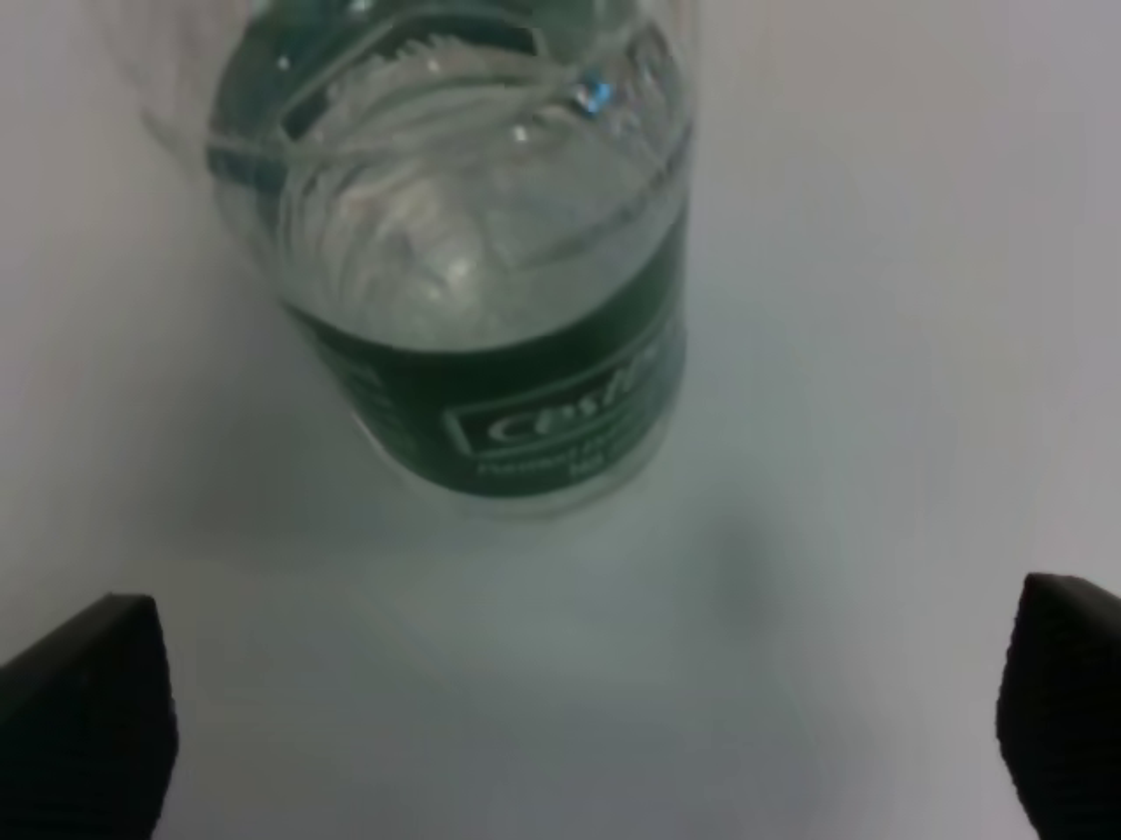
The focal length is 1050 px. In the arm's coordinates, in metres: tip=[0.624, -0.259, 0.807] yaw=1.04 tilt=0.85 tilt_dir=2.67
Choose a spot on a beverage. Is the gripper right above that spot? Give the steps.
Beverage: at (438, 209)
Spot straight below the gripper: (609, 773)
Offset right in the image ≈ -0.030 m
Offset up in the image ≈ 0.100 m
Image right, in the arm's axes = (cos(yaw), sin(yaw)) = (cos(1.04), sin(1.04)) = (0.506, 0.862)
Image up, in the arm's axes = (-sin(yaw), cos(yaw)) = (-0.862, 0.506)
Move = offset right · image right + offset up · image up = -0.030 · (0.506, 0.862) + 0.100 · (-0.862, 0.506) = (-0.101, 0.025) m
Goal = tip + move = (0.624, -0.259) + (-0.101, 0.025) = (0.523, -0.234) m
Length of the move = √((-0.101)² + 0.025²) = 0.104 m
Lined up (within 0.02 m)? 0.104 ≥ 0.02, so no
